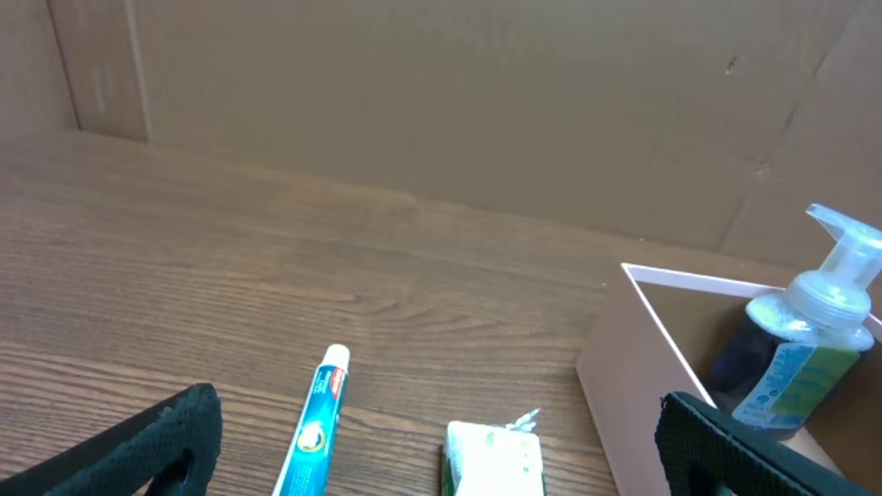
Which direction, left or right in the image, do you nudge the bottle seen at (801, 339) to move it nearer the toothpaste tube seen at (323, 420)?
Left.
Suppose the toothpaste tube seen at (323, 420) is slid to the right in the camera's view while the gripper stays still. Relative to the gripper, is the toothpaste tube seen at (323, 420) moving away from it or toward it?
Toward it.
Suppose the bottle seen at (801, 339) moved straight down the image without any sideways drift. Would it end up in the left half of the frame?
No.
